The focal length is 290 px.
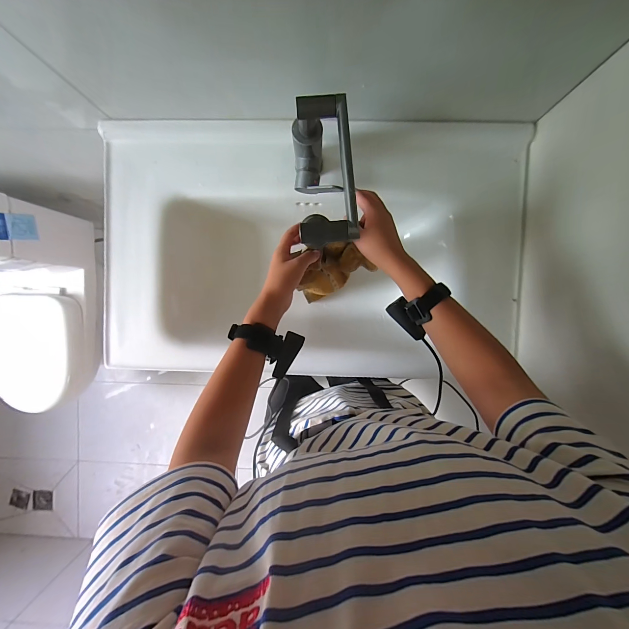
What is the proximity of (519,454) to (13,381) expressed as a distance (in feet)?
4.99

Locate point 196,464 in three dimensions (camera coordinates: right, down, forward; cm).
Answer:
(-11.6, 14.9, 28.5)

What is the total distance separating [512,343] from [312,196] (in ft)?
1.58

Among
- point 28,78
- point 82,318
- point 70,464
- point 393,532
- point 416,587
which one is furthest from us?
point 70,464

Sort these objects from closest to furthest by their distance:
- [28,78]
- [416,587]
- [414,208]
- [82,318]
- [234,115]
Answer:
[416,587], [234,115], [414,208], [28,78], [82,318]

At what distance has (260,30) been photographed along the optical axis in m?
0.46

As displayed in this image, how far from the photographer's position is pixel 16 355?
1.08 metres

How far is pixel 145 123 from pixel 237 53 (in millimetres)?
209

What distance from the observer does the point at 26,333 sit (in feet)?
3.65

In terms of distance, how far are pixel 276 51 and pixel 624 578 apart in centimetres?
70.1

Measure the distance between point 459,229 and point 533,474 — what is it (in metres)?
0.49

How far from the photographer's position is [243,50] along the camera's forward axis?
1.560 feet

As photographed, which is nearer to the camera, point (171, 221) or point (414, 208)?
point (171, 221)

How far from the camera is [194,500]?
244 mm

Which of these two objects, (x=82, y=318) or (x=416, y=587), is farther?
(x=82, y=318)

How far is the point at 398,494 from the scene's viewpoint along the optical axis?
0.673 feet

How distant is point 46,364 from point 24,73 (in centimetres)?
98.5

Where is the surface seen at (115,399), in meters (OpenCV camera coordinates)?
(-0.977, 0.417, 1.409)

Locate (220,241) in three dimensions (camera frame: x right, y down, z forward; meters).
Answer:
(-0.199, -0.154, 0.609)

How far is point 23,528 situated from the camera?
1386 millimetres

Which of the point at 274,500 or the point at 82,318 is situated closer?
the point at 274,500

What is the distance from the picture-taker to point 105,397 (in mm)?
1403

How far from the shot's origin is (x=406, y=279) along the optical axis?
406mm
